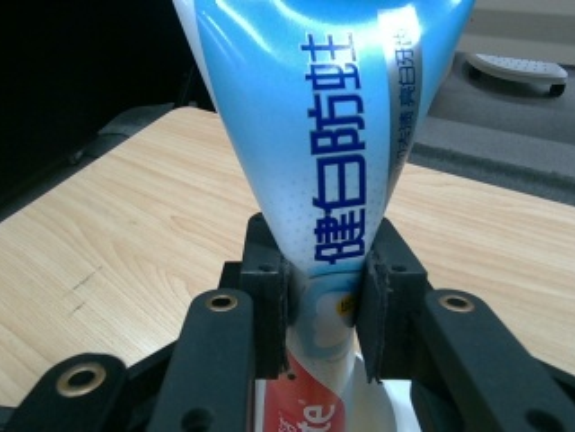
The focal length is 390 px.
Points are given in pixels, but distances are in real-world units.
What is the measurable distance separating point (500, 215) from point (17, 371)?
410mm

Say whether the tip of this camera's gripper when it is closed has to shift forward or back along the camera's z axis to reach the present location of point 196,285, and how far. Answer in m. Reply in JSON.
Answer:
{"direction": "forward", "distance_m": 0.208}

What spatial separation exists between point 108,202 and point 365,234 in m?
0.391

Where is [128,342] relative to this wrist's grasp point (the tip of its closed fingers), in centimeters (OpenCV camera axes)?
(-12.4, 8.7, 17.3)

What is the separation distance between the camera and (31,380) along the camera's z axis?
0.270 metres

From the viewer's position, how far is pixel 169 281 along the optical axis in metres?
0.325

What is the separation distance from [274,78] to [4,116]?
153.5 centimetres

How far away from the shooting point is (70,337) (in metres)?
0.293

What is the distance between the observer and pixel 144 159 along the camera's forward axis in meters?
0.469

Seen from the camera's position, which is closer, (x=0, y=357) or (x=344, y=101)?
(x=344, y=101)

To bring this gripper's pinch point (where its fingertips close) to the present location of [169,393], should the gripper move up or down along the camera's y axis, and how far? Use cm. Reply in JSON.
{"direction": "down", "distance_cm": 1.7}

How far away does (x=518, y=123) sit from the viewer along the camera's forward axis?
5.068ft

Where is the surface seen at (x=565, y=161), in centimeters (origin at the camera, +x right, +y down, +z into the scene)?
(96.0, -18.9, 135.6)

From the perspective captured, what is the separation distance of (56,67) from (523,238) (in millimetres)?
1502

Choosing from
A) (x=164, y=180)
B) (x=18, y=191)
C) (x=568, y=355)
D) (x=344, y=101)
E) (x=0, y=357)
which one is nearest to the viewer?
(x=344, y=101)

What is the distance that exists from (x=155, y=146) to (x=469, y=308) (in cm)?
47.4

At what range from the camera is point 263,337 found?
79 millimetres

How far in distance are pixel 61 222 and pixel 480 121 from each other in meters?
1.608

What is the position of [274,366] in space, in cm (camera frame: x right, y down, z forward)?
(-0.3, 3.1, 8.1)

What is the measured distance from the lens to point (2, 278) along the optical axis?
13.49 inches

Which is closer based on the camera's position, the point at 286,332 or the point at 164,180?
the point at 286,332

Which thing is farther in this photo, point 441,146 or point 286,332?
point 441,146

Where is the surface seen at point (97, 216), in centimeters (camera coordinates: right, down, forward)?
(-19.4, 0.1, 39.6)

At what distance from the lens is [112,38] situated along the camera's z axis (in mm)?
1446

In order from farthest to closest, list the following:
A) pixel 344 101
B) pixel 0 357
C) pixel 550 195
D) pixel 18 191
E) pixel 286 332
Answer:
pixel 18 191 > pixel 550 195 > pixel 0 357 > pixel 286 332 > pixel 344 101

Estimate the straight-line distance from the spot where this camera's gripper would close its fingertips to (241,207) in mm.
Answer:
280

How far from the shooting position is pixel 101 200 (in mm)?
414
